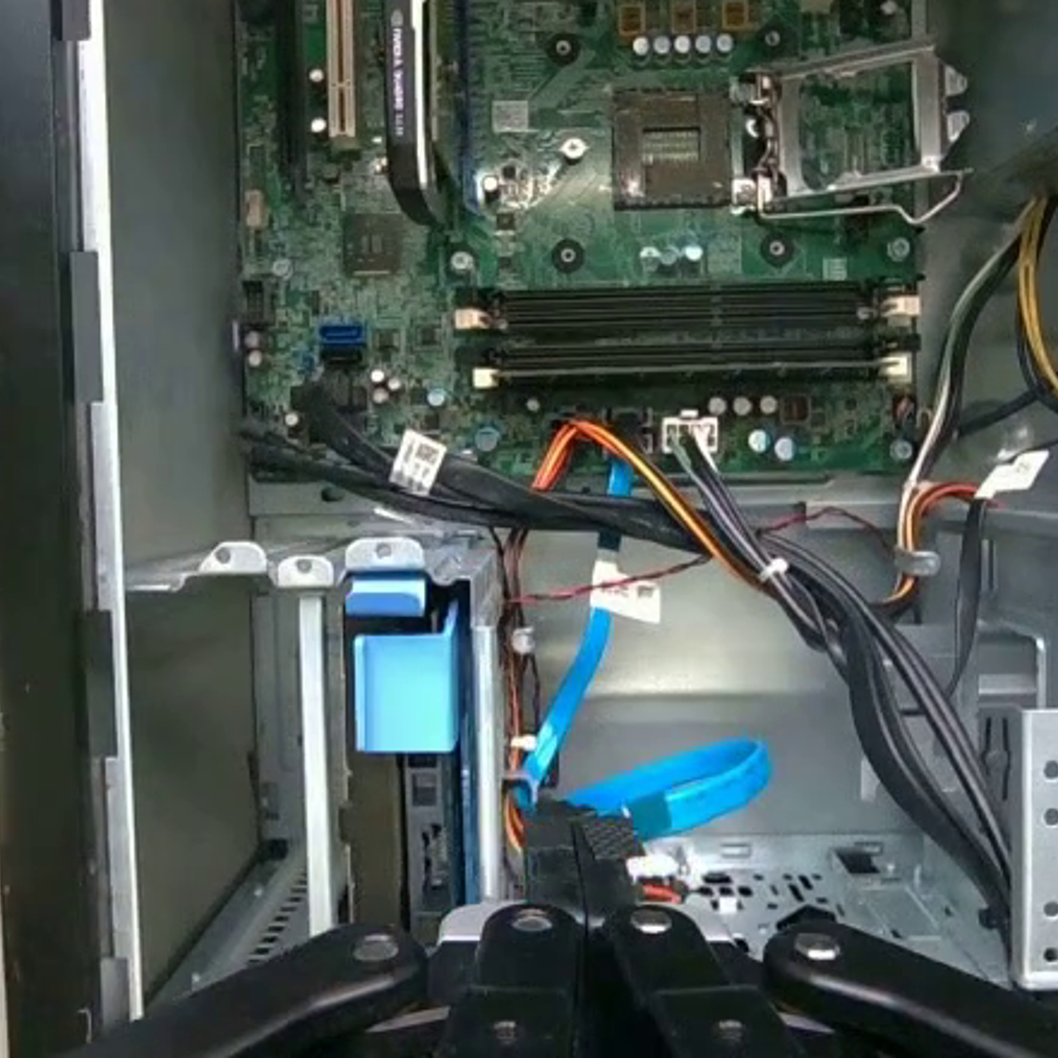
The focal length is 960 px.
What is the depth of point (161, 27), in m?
0.275
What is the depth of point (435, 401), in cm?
34.0
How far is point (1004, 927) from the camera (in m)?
0.229
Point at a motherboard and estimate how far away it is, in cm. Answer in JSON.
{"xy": [514, 147], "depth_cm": 34.5}
